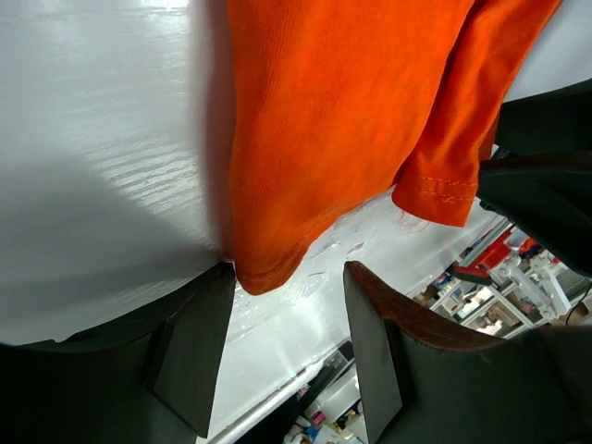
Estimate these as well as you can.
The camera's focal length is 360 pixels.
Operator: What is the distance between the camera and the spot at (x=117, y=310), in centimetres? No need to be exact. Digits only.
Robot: 12
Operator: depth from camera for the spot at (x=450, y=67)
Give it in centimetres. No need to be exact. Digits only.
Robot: 13
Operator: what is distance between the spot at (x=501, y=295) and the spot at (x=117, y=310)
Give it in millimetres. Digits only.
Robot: 4809
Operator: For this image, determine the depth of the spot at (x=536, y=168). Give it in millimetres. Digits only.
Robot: 165
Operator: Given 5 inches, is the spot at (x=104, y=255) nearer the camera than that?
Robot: yes
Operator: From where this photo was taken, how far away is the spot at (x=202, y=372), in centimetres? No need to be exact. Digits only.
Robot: 11
